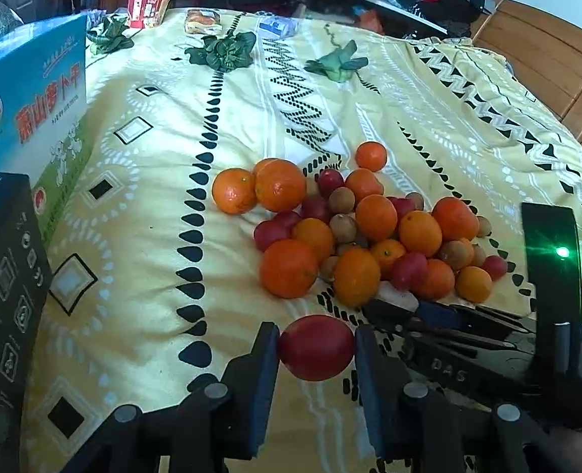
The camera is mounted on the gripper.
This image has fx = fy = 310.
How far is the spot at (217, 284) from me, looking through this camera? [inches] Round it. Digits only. 8
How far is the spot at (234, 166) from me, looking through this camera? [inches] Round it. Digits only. 12
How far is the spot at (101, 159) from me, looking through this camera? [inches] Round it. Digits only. 10
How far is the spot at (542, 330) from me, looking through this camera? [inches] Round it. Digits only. 4
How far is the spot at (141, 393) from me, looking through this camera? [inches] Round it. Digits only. 6
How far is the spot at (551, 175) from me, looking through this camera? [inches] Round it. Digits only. 17
